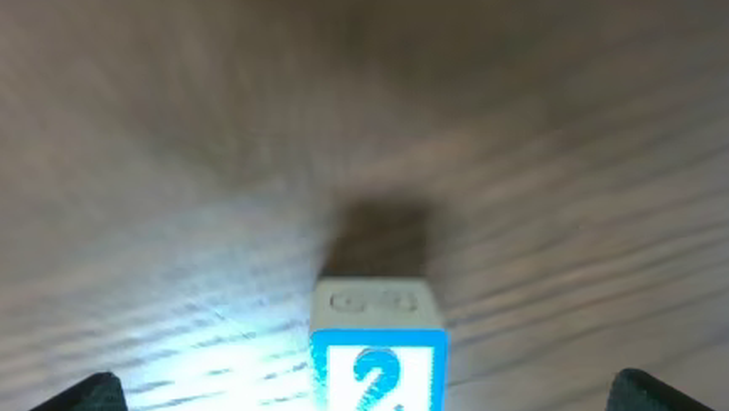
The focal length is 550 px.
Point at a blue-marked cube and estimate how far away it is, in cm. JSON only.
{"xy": [381, 342], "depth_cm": 11.4}
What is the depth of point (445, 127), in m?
0.131
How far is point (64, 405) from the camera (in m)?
0.079
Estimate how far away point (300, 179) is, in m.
0.133
